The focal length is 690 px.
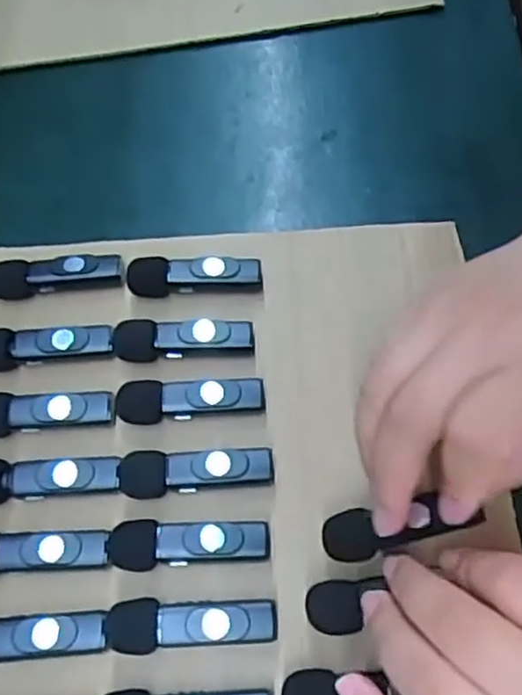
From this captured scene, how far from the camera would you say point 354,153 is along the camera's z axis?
377 millimetres

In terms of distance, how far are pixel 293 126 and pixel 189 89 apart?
0.07 meters

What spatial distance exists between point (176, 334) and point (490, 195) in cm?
17.8

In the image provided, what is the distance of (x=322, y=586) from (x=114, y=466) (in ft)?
0.33

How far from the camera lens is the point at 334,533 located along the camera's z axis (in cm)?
28.4

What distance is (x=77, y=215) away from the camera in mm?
362

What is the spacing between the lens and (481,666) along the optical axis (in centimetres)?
20.5

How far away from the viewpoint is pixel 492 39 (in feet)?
1.37

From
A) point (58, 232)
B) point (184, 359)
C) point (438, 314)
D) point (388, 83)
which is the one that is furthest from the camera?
point (388, 83)

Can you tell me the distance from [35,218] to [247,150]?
0.12m

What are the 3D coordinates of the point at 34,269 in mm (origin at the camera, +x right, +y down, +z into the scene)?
(-110, -38, 338)

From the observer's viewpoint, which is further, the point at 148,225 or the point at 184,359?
the point at 148,225

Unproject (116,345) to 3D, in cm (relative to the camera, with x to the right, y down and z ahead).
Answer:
(-6.7, -0.1, 32.5)

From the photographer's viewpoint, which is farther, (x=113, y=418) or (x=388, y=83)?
(x=388, y=83)

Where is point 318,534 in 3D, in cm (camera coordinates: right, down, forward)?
(2.4, 7.6, 28.7)

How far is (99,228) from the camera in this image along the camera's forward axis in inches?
14.19

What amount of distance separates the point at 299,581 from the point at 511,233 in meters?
0.20

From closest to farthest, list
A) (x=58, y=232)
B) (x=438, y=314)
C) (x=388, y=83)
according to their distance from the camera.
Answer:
(x=438, y=314)
(x=58, y=232)
(x=388, y=83)

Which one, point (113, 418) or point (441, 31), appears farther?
point (441, 31)

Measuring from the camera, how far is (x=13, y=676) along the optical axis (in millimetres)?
271

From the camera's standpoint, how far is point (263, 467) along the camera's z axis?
295 millimetres

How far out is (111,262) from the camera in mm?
342
